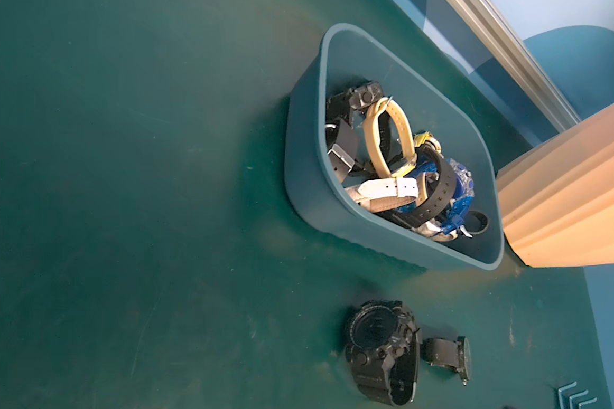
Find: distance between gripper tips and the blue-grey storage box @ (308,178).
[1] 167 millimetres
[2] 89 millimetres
1
